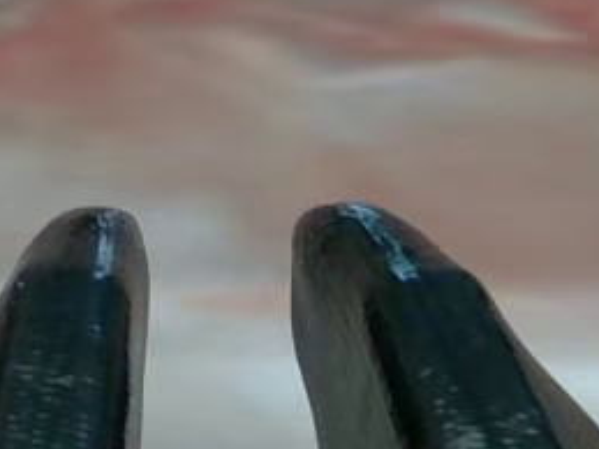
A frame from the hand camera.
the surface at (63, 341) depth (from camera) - 2.7 inches.
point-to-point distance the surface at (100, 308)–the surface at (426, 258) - 1.1 inches.
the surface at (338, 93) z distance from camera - 8.0 inches.
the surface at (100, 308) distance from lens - 2.9 inches.
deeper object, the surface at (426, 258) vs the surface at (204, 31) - The surface at (204, 31).
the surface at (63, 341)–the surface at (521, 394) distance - 1.3 inches.
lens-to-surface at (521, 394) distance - 2.7 inches.
